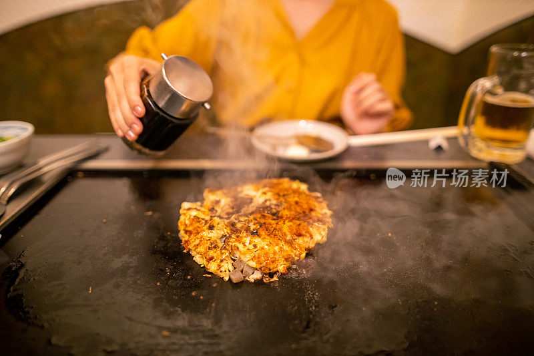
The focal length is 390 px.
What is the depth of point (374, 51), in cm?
83.9
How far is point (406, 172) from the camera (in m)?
0.562
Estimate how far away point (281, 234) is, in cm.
44.2
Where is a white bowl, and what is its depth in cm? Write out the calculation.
Location: (300, 129)
Edges: (251, 137), (347, 139)
Apparent span = sqrt((347 - 251)**2 + (139 - 137)**2) = 96 px
True span ~ 15.8 cm
Distance from the camera = focal length * true span / apparent span = 390 * 15.8 / 96 = 64.2 cm
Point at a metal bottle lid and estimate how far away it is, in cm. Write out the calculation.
Location: (180, 87)
Edges: (159, 68), (208, 108)
Apparent span = sqrt((208 - 159)**2 + (108 - 68)**2) = 63 px
True span ~ 7.4 cm
Distance from the camera = focal length * true span / apparent span = 390 * 7.4 / 63 = 45.8 cm
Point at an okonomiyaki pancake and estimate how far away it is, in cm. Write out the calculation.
Location: (254, 228)
Edges: (182, 240), (330, 214)
Apparent span = sqrt((330 - 182)**2 + (240 - 214)**2) = 150 px
True span ~ 17.4 cm
Distance from the camera = focal length * true span / apparent span = 390 * 17.4 / 150 = 45.2 cm
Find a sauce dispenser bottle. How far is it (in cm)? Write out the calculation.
Location: (170, 103)
Edges: (143, 153), (193, 61)
Apparent span = sqrt((193 - 143)**2 + (153 - 61)**2) = 105 px
True span ~ 12.4 cm
Distance from the camera = focal length * true span / apparent span = 390 * 12.4 / 105 = 46.1 cm
